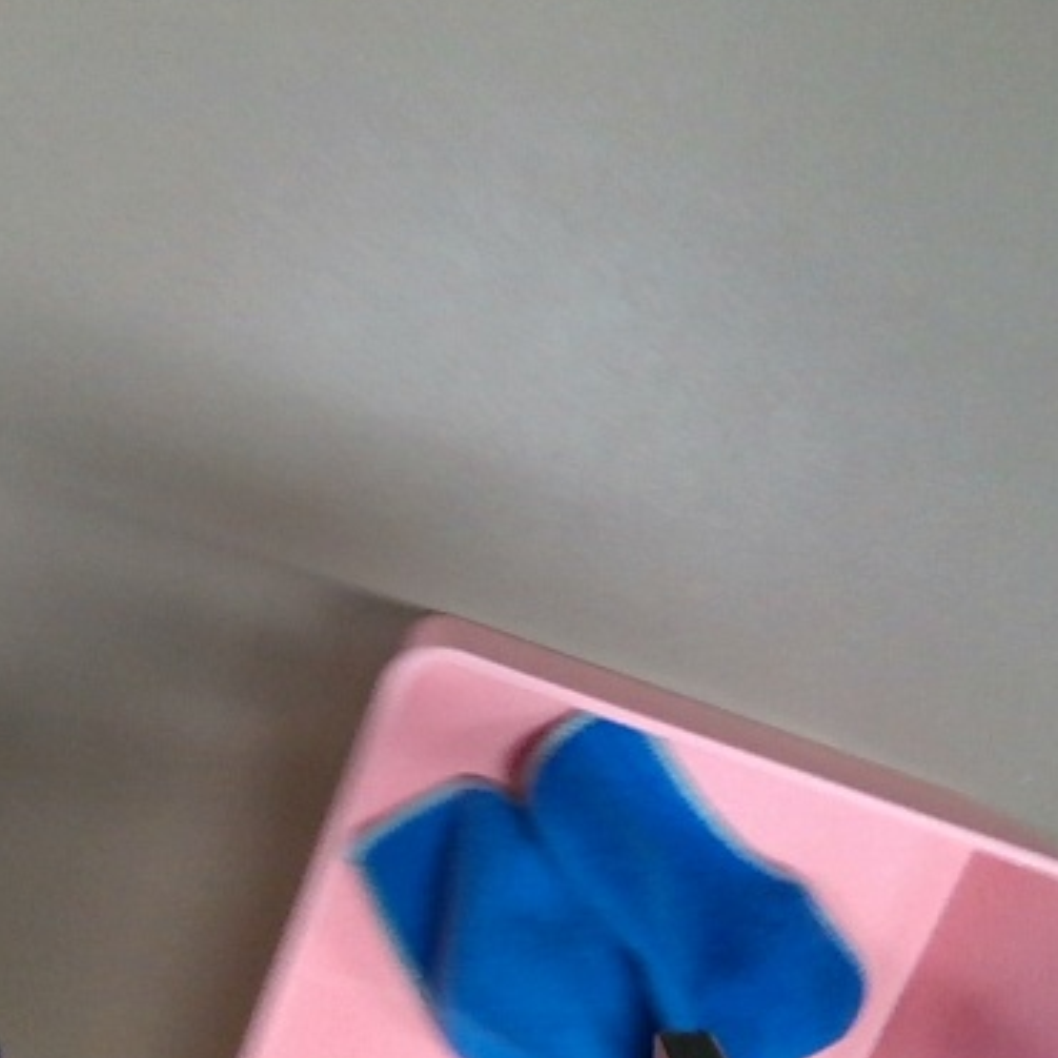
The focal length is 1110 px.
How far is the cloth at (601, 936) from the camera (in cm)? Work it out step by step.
Physical size ≈ 12.2 cm
Opposite edges: (441, 1024), (749, 856)
Size in the image = √((749 − 441)² + (1024 − 856)²) = 351 px
Depth = focal length × physical size / size in the image = 1110 × 12.2 / 351 = 38.6 cm
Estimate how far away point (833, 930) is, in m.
0.38
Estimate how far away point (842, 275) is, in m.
0.36
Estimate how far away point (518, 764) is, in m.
0.40
